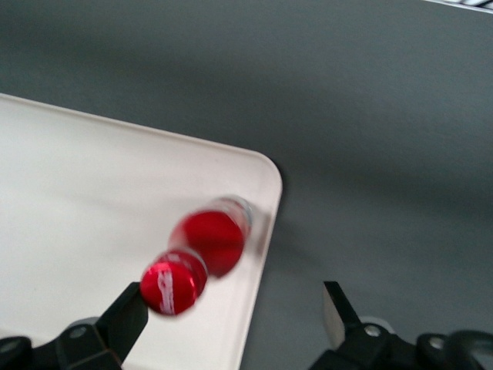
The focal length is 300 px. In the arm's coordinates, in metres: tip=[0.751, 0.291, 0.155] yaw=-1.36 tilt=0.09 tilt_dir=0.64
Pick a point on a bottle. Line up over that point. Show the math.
Bottle: pixel (209, 242)
Going straight down, the gripper lands at: (238, 262)
Gap right in the image ≈ -0.017 m
Gap up in the image ≈ 0.018 m
Image right, in the arm's axes = (cos(yaw), sin(yaw)) = (cos(-1.36), sin(-1.36)) = (0.209, -0.978)
Image up, in the arm's axes = (-sin(yaw), cos(yaw)) = (0.978, 0.209)
Move = gap right * image right + gap up * image up = -0.017 * (0.209, -0.978) + 0.018 * (0.978, 0.209) = (0.014, 0.020) m
New position = tip + move = (0.751, 0.291) + (0.014, 0.020) = (0.765, 0.311) m
Length of the move = sqrt(0.014^2 + 0.020^2) = 0.024 m
Already lined up (within 0.02 m)? 0.024 >= 0.02, so no
